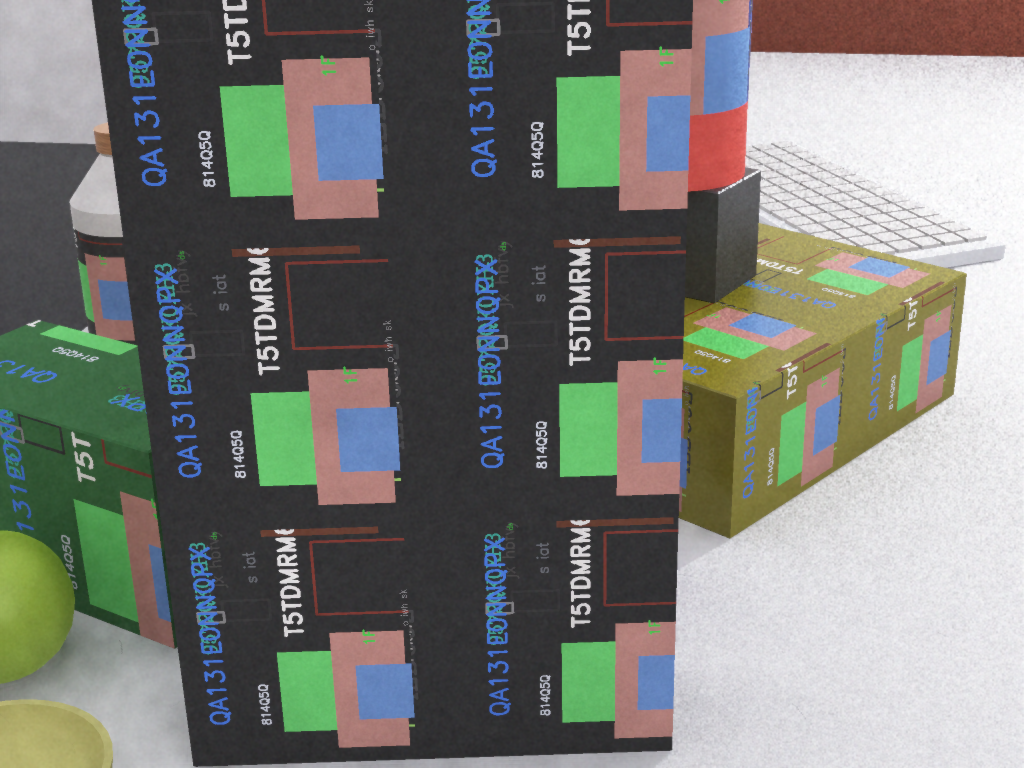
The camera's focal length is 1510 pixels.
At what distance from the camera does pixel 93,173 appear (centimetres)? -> 90.8 centimeters
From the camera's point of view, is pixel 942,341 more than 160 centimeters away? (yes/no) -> no
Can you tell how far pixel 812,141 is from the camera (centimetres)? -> 137.9 centimeters
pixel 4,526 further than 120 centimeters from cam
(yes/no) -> no
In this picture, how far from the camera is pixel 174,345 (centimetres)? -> 50.9 centimeters
